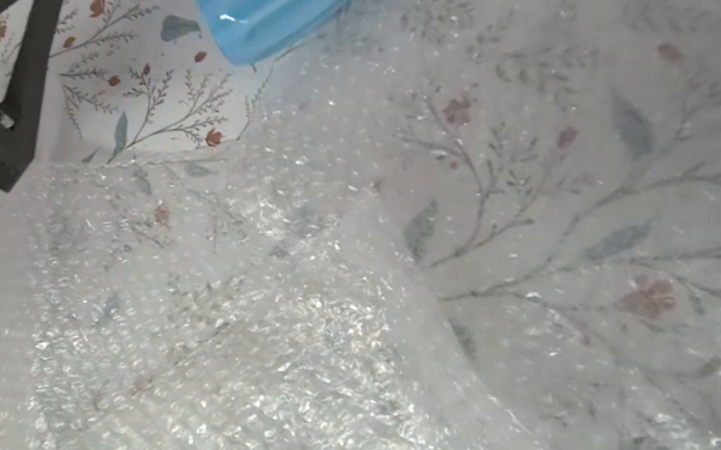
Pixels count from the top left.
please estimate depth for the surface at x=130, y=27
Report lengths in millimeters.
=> Approx. 372mm
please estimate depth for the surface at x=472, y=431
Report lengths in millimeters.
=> Approx. 267mm
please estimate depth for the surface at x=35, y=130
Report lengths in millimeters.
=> Approx. 206mm
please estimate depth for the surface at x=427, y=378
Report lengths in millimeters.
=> Approx. 275mm
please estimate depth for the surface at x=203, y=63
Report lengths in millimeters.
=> Approx. 347mm
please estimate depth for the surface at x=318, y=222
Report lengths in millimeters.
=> Approx. 304mm
